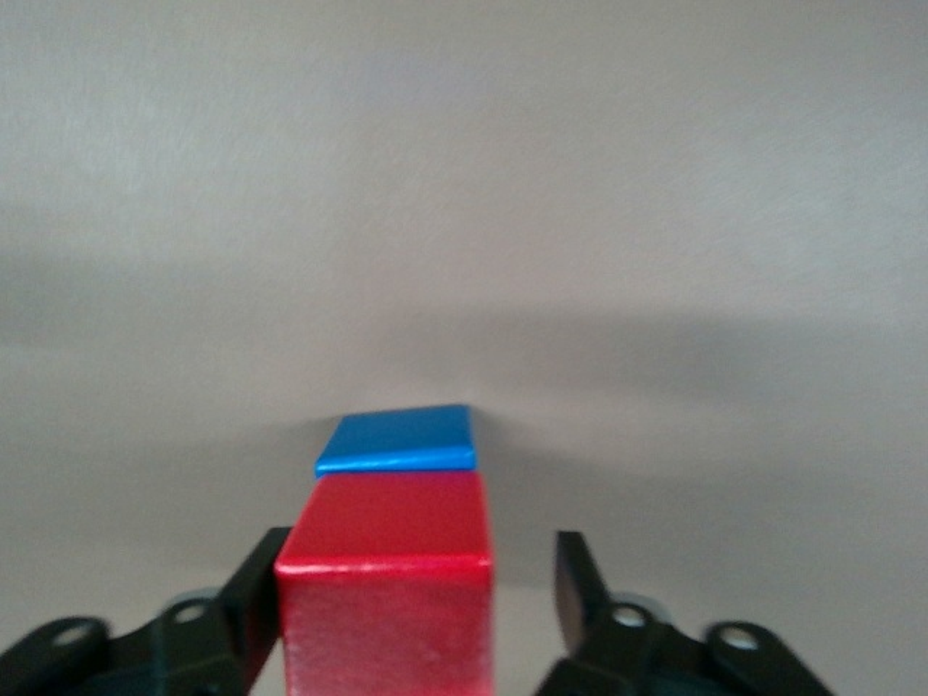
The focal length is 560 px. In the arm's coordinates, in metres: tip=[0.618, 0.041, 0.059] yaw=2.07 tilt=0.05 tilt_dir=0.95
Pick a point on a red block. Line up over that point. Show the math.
Red block: at (384, 580)
Where the gripper would land: (430, 554)
Error right in the image ≈ -0.008 m
Error up in the image ≈ 0.016 m, after correcting for the viewing angle (in raw pixels, the point is below the landing spot)
Image right, in the arm's axes = (cos(yaw), sin(yaw)) = (cos(2.07), sin(2.07)) = (-0.479, 0.878)
Image up, in the arm's axes = (-sin(yaw), cos(yaw)) = (-0.878, -0.479)
Move = error right × image right + error up × image up = -0.008 × (-0.479, 0.878) + 0.016 × (-0.878, -0.479) = (-0.010, -0.015) m
New position = tip + move = (0.618, 0.041) + (-0.010, -0.015) = (0.608, 0.026) m
Distance to move = √((-0.010)² + (-0.015)²) = 0.018 m
Lined up before the move (within 0.02 m)? 0.018 < 0.02, so yes
